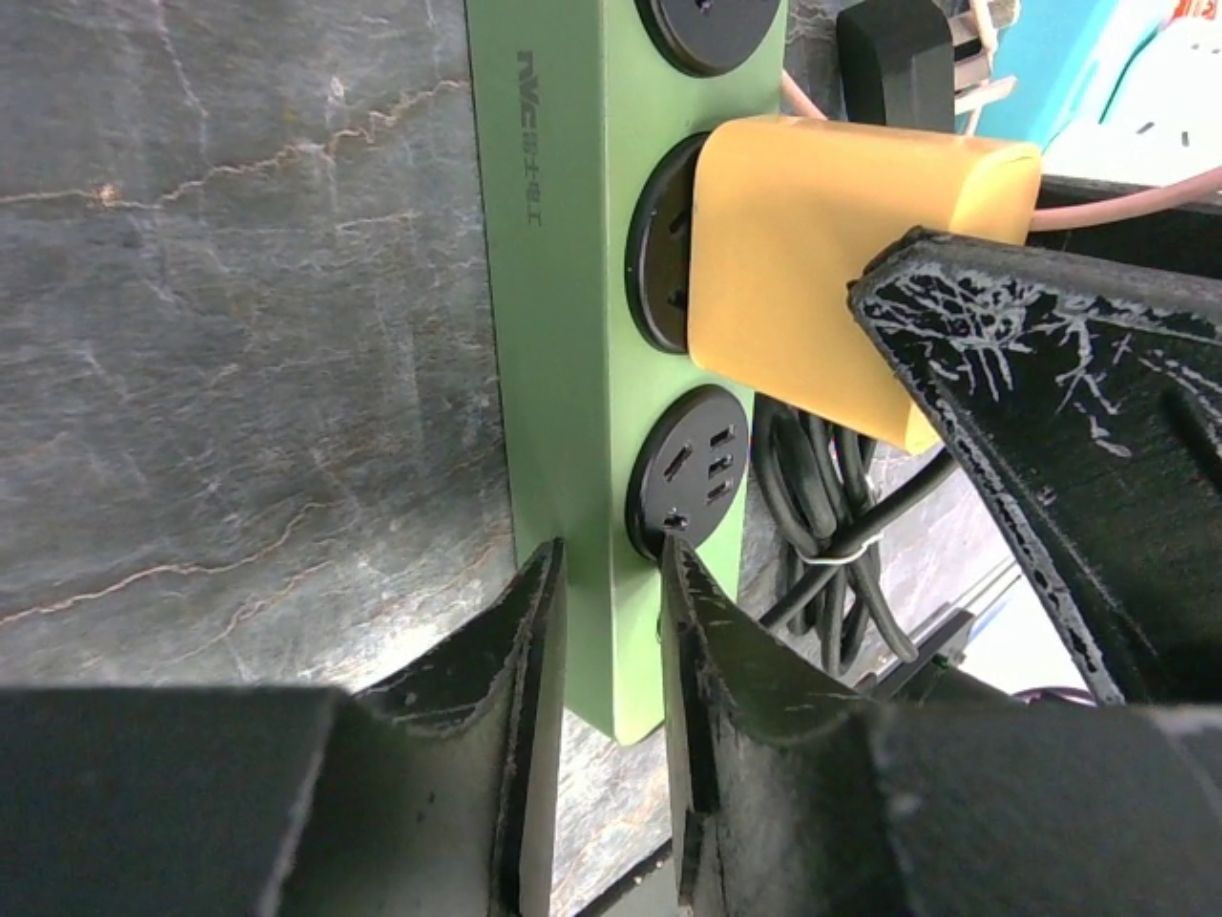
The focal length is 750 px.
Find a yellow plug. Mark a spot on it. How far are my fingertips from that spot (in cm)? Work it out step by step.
Where the fingertips would meet: pixel (613, 554), depth ~ 14.9 cm
Yellow plug: pixel (804, 199), depth ~ 10.6 cm
Forward = object depth - fingertip depth = 10.6 - 14.9 = -4.3 cm
Right of the fingertips ~ 2.8 cm
Down from the fingertips ~ -5.6 cm
Straight-line distance = sqrt(forward**2 + right**2 + down**2) = sqrt((-4.3)**2 + 2.8**2 + (-5.6)**2) = 7.6 cm
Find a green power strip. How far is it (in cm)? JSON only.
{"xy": [583, 106], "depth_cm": 10.6}
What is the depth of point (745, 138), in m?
0.110
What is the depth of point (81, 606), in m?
0.100
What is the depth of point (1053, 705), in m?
0.034
